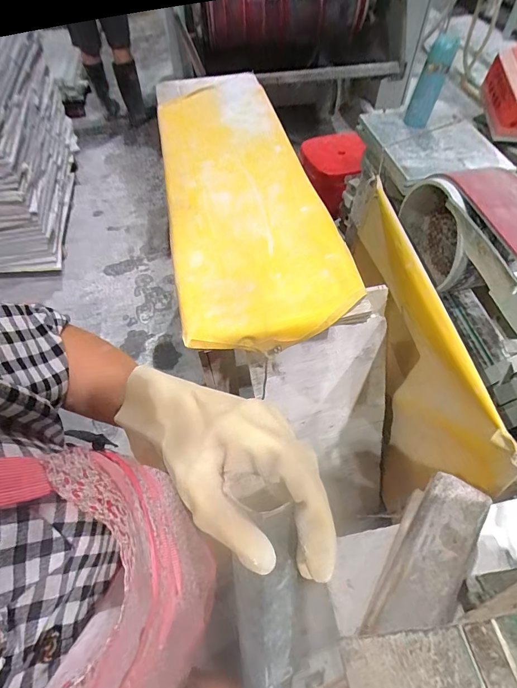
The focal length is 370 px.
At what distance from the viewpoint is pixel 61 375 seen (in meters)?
0.293

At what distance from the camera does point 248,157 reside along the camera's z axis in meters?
0.922

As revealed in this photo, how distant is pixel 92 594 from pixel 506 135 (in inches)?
56.27

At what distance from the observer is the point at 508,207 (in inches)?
29.52

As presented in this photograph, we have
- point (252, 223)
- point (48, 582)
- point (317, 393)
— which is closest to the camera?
point (48, 582)

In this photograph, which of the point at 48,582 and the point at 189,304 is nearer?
the point at 48,582

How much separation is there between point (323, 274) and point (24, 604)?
0.585m

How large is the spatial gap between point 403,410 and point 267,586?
739mm

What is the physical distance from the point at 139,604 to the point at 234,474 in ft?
0.856

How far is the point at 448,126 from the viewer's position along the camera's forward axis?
3.662ft

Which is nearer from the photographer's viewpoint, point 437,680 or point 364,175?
point 437,680

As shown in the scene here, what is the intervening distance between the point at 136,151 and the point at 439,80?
187.1cm

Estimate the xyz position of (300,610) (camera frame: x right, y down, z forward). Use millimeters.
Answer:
(116, 738, 1017)

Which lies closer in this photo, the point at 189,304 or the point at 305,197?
the point at 189,304

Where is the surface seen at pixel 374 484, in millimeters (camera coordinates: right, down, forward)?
(324, 391, 1024)

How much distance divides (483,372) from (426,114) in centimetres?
77.9

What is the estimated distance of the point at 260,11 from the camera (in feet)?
6.068

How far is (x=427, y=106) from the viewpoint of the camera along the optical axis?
1.069 m

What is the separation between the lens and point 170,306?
1.645 m

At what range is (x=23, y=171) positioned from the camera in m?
1.260

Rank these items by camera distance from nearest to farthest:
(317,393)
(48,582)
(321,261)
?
(48,582) < (321,261) < (317,393)

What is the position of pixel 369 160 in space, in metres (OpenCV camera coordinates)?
(0.338, -0.561, 1.122)

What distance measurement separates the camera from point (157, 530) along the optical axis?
47.3 cm
